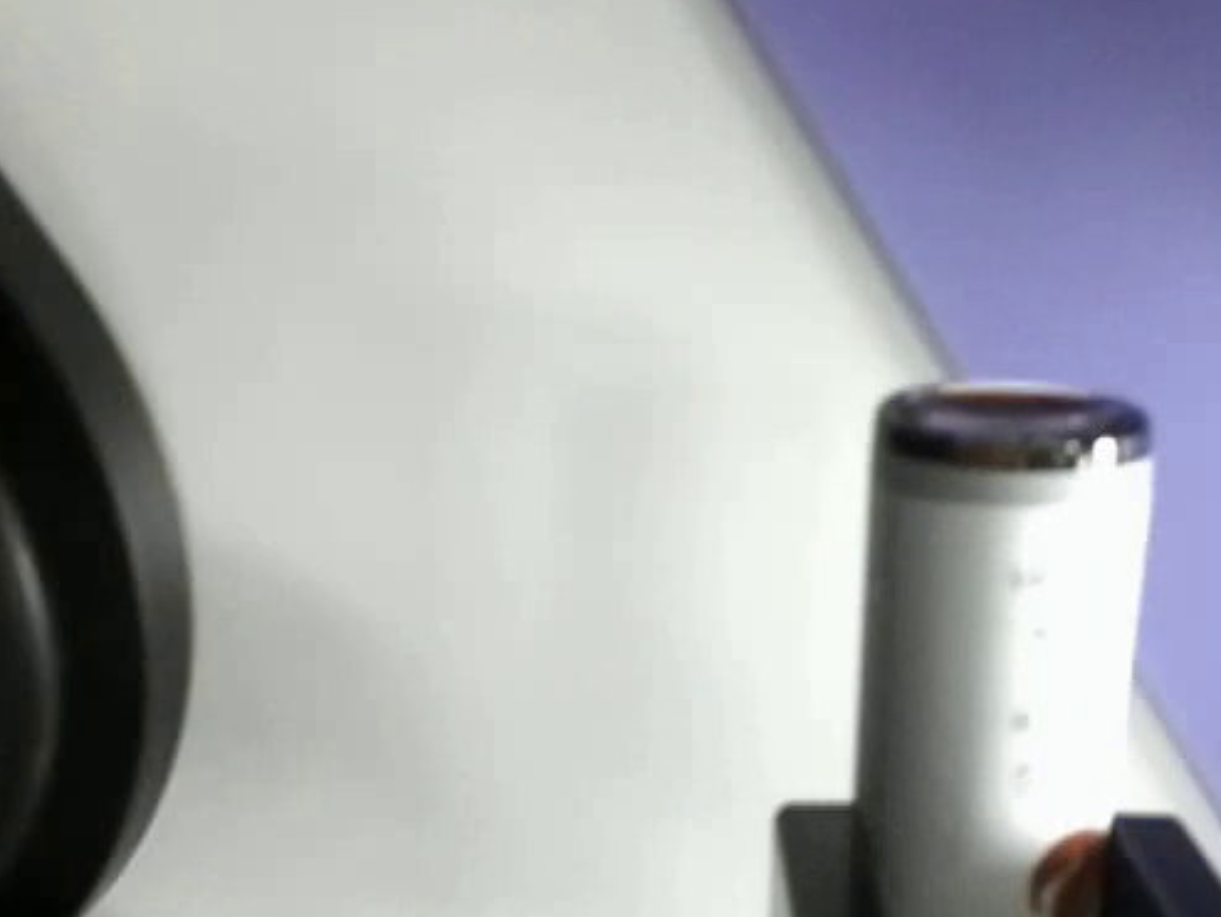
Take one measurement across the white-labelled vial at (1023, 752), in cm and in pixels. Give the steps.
Physical size ≈ 2.2 cm
Edge pixels: (859, 741), (1125, 759)
Size in pixels = √((1125 - 859)² + (759 - 741)²) = 267 px
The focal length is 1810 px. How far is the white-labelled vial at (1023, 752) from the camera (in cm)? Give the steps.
Distance from the camera = focal length · physical size / size in pixels = 1810 · 2.2 / 267 = 14.9 cm
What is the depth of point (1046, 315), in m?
0.19
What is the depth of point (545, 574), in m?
0.21
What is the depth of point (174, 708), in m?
0.22
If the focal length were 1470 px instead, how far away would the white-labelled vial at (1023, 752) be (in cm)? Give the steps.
Distance from the camera = focal length · physical size / size in pixels = 1470 · 2.2 / 267 = 12.1 cm
